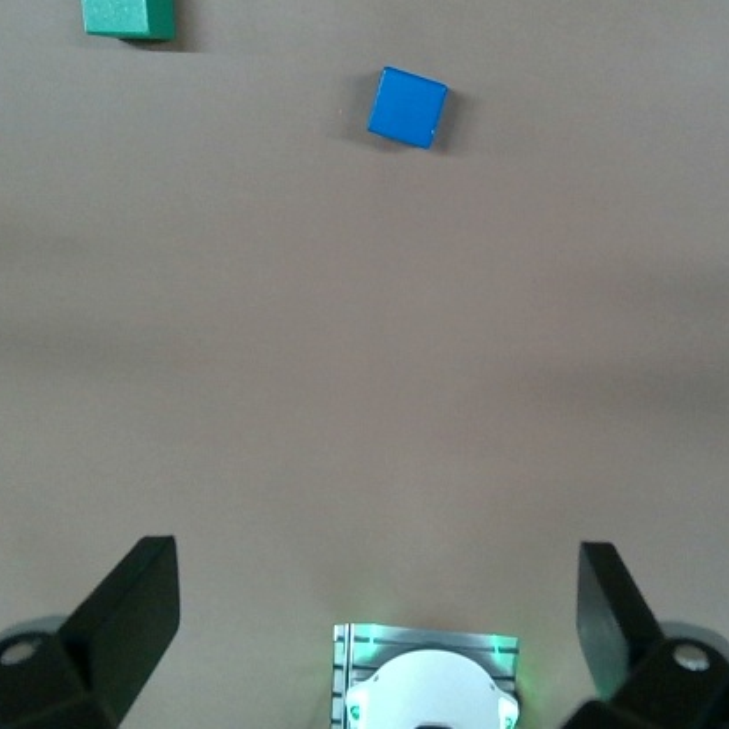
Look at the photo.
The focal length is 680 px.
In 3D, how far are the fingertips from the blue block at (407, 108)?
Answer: The blue block at (407, 108) is 404 mm away.
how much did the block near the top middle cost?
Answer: can't tell from the photo
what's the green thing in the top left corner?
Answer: it's a green block, partly cut off by the edge of the photo.
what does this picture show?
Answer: a view down at a plain greyish-brown surface with a blue block and a green block near the top, two black gripper fingers at the bottom corners, and a white rounded part with a greenish glow between them.
